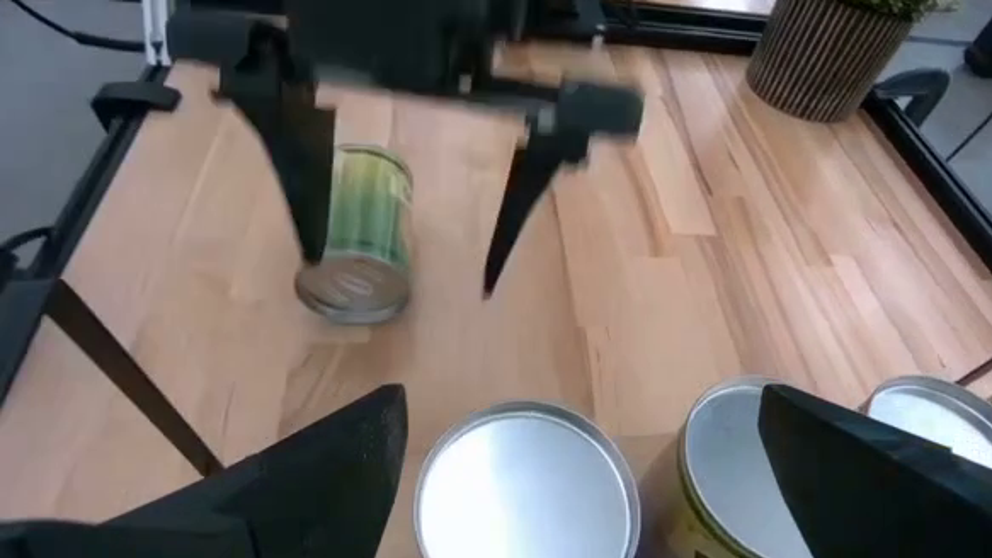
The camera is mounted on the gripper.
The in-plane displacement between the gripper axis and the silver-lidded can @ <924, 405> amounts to 14 centimeters to the right and 5 centimeters down.
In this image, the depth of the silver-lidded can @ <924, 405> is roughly 21 centimeters.
